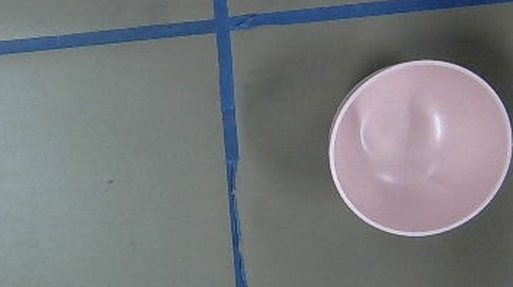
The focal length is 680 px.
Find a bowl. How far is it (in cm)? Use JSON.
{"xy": [422, 141], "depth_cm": 49.2}
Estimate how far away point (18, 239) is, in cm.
51.6
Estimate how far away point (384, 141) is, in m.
0.493
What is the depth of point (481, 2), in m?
0.477
